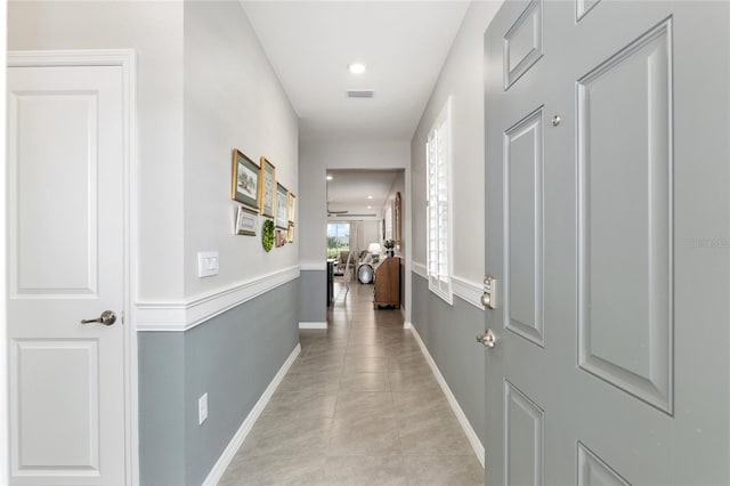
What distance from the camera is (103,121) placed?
1.57 meters

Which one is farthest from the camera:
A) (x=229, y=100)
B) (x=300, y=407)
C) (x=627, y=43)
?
(x=300, y=407)

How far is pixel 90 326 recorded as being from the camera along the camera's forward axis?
1.56 metres

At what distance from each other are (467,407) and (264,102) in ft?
8.15

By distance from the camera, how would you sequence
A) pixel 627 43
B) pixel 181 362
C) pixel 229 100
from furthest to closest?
pixel 229 100
pixel 181 362
pixel 627 43

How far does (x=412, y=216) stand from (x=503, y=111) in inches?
151

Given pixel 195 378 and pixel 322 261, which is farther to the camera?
pixel 322 261

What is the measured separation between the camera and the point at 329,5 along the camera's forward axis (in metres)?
2.19

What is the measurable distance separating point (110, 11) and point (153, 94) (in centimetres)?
39

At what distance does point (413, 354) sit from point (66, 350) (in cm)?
311

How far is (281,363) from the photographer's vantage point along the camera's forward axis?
3264 millimetres

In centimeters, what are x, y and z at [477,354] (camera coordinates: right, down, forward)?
(63, 62, 211)

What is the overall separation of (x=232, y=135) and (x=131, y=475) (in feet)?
5.45

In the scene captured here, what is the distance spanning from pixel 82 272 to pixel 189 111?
806 millimetres

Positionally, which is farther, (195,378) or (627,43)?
(195,378)

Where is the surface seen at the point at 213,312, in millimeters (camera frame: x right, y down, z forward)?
(-728, 332, 1820)

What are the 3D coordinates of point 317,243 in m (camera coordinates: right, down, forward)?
(-0.66, 0.01, 5.23)

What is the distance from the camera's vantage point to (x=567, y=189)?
0.82 metres

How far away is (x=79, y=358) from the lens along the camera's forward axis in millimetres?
1577

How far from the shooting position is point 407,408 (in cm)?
269

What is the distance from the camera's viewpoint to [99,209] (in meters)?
1.57

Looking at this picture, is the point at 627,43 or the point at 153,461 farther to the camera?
the point at 153,461

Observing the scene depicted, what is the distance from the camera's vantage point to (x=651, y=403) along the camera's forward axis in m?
0.62
